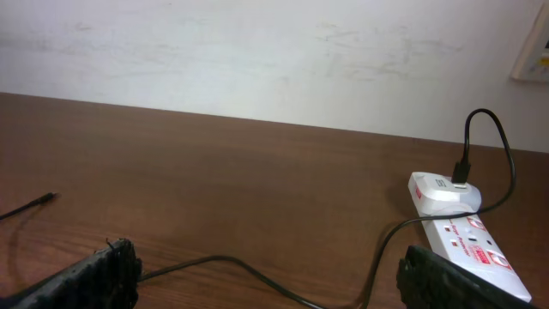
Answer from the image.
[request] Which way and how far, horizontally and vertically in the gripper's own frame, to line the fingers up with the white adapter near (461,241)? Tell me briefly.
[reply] You'd move 20.6 cm to the right and 14.1 cm down.
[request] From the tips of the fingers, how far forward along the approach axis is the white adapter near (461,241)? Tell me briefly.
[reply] 16.3 cm ahead.
